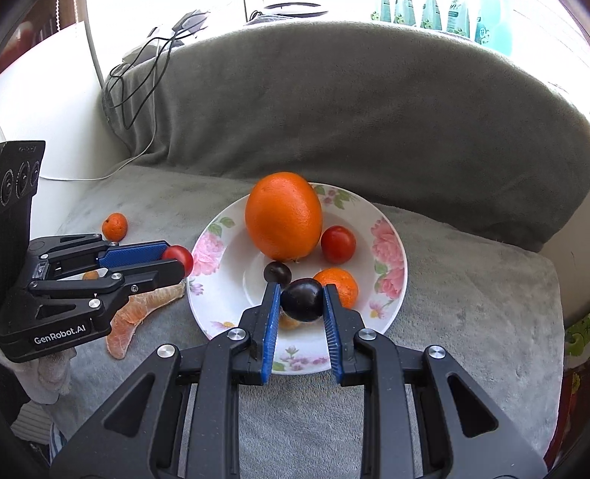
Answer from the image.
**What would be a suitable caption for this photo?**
Robotic grippers handle small round fruits around a plate on a grey cloth.

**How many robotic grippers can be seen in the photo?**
Two grippers

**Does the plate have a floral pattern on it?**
Yes, it does

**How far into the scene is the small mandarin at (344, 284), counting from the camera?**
Maybe 0.158 m.

